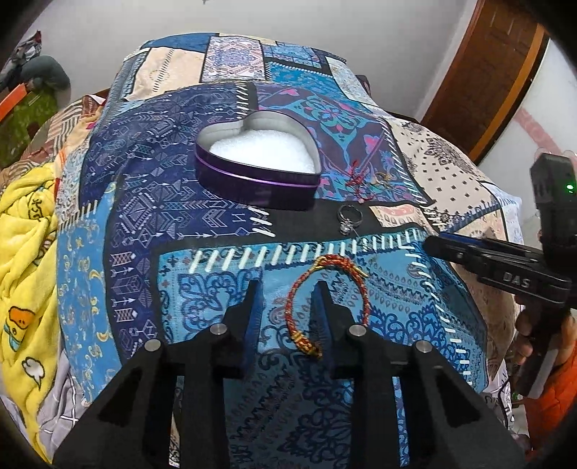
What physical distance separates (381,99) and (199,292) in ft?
6.867

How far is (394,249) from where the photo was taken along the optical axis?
17.0 cm

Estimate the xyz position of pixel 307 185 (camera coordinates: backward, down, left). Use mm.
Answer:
(-149, -32, -12)

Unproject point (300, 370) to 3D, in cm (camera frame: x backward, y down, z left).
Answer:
(-10.2, 7.4, -0.6)

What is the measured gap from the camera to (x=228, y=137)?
0.548 feet

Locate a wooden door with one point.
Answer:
(487, 72)

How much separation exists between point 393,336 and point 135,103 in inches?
17.69

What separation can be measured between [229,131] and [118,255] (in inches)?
5.18

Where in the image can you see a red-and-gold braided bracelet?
(289, 305)

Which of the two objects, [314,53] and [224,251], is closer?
[224,251]

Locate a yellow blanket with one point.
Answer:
(25, 253)

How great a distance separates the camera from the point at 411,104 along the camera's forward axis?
5.462 feet

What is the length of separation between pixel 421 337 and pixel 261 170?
5.99 inches

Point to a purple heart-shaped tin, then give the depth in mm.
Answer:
[258,159], 160 mm

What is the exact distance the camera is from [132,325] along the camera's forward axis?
10.2cm

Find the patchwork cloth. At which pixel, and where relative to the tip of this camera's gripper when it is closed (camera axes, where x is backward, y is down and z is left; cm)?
[144, 217], offset (-0.2, -4.6, 10.2)

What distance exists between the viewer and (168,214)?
137 millimetres

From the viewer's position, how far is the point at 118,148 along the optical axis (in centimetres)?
16.3

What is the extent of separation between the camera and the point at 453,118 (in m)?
1.360

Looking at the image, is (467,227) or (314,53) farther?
(314,53)

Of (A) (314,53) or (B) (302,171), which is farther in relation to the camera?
(A) (314,53)

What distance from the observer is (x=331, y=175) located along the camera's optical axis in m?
0.212
